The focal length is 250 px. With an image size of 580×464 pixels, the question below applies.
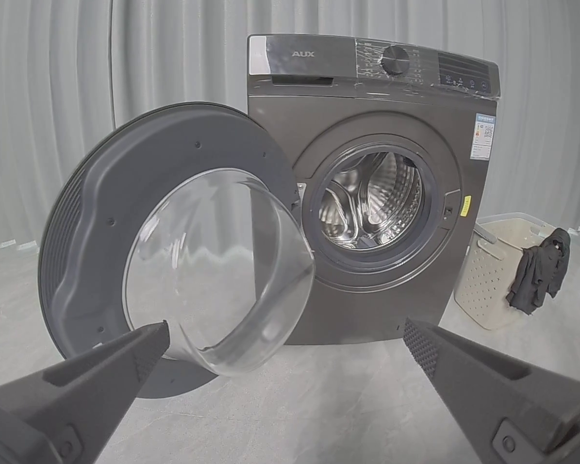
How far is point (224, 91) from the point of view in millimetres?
921

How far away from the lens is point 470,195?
1.846 feet

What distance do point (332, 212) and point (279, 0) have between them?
2.859 feet

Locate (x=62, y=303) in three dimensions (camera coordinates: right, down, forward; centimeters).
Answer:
(-22.1, 7.8, 19.3)

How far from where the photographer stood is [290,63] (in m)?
0.417

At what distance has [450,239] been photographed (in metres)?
0.618

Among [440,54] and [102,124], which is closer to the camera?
[440,54]

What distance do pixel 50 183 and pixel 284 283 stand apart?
1357 millimetres

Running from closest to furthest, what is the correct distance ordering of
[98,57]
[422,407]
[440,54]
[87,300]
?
[87,300]
[440,54]
[422,407]
[98,57]

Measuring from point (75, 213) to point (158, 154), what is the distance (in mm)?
105

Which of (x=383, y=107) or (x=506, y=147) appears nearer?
(x=383, y=107)

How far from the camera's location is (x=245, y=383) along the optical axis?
665 mm

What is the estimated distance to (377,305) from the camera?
705 millimetres

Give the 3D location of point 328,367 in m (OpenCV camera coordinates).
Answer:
(0.116, 0.410, 0.723)

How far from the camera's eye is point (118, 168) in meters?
0.205

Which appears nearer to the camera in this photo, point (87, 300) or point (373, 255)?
point (87, 300)

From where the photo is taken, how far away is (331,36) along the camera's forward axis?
0.402m

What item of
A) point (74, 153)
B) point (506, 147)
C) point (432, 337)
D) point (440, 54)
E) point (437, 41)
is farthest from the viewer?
point (506, 147)

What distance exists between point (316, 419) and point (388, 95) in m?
0.780

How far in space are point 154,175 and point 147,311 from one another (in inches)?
6.01

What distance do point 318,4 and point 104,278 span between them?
45.97 inches

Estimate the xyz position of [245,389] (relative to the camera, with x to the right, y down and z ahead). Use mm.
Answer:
(-118, 443, 648)

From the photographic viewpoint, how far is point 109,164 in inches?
7.83
